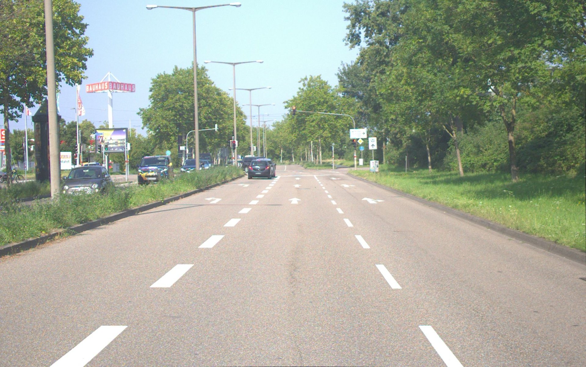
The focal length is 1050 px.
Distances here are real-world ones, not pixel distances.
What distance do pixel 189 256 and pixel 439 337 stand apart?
8.38 meters

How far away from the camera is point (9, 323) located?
33.3 feet

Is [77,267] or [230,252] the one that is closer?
[77,267]

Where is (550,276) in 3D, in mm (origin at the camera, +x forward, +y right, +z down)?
(14685, 3641, 1345)

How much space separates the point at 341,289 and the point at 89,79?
4122 cm

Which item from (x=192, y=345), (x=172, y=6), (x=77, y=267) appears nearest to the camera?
(x=192, y=345)

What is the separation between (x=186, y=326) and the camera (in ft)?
33.1

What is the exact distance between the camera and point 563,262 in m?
16.7

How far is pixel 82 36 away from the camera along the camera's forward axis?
54.6 m

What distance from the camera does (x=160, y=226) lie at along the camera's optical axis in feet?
80.9

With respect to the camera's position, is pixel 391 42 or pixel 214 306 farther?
pixel 391 42

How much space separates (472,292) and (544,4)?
1478 cm

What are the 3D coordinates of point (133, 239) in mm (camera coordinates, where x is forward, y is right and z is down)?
(20692, -3118, 1175)

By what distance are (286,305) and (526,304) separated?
270cm

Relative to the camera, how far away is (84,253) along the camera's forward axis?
17.7 meters

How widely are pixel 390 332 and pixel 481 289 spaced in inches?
145

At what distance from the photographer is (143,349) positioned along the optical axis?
348 inches

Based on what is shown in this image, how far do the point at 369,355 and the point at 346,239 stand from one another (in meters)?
12.7

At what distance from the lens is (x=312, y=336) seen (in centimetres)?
956

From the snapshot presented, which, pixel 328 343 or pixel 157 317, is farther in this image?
pixel 157 317

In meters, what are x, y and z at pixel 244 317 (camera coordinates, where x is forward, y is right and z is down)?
(10.74, -0.48, 1.40)

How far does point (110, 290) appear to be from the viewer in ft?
42.3

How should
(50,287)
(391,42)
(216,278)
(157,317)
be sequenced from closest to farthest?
(157,317), (50,287), (216,278), (391,42)
